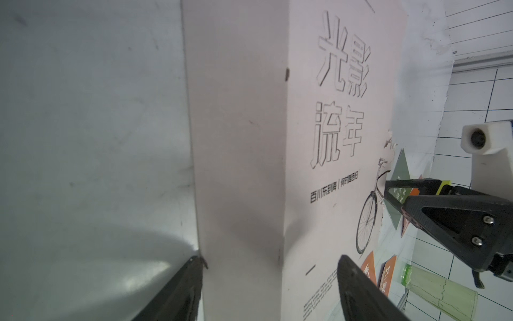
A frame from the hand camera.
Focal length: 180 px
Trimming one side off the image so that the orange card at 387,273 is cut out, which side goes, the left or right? right
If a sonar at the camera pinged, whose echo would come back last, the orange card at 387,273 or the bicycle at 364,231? the orange card
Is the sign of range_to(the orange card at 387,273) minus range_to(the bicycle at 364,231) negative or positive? positive
